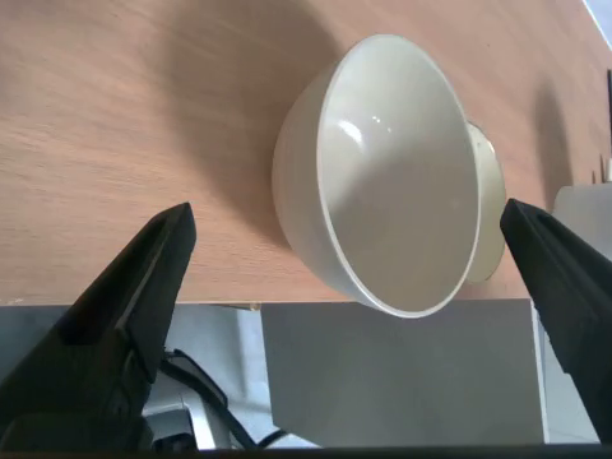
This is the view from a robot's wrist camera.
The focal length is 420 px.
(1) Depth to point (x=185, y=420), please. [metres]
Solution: 0.735
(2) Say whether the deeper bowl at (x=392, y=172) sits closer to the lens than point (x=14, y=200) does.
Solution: No.
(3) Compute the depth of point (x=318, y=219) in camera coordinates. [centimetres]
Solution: 16.6
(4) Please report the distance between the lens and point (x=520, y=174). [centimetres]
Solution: 45.0
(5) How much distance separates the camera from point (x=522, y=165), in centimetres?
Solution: 45.3
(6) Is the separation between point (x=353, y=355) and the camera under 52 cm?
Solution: No.
